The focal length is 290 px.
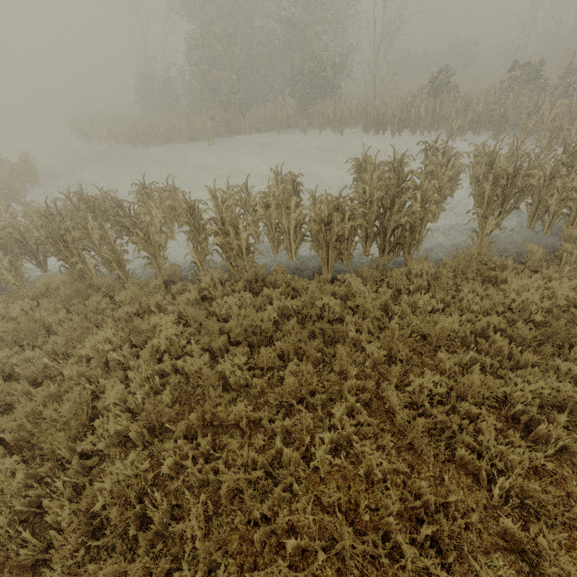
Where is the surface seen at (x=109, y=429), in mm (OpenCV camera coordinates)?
(-2624, 2069, 4230)

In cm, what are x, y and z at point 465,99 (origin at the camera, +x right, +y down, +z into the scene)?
(898, -957, 1462)

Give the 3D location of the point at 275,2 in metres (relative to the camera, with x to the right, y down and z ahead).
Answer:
(-1.06, -23.25, 23.44)

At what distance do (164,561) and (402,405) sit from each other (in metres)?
3.45

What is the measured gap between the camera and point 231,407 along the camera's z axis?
423 centimetres

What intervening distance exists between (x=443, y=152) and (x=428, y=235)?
128 inches

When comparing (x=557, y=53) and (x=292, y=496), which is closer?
(x=292, y=496)

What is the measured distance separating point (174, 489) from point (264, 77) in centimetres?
2875

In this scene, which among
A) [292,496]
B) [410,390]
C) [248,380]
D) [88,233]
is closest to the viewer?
[292,496]

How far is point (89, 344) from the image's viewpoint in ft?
18.1

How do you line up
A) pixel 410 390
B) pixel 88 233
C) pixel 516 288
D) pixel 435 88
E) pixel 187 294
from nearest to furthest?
pixel 410 390 < pixel 516 288 < pixel 187 294 < pixel 88 233 < pixel 435 88

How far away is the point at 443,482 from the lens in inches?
141

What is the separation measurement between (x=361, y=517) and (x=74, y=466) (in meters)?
3.90

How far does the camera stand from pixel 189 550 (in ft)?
10.0

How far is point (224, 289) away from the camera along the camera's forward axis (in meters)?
6.92

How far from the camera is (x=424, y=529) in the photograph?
2.94 metres

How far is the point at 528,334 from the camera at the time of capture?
15.4 ft

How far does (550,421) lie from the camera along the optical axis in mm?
3852

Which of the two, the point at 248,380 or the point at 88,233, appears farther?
the point at 88,233

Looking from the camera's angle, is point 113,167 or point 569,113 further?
point 113,167

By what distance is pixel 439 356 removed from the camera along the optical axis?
475cm
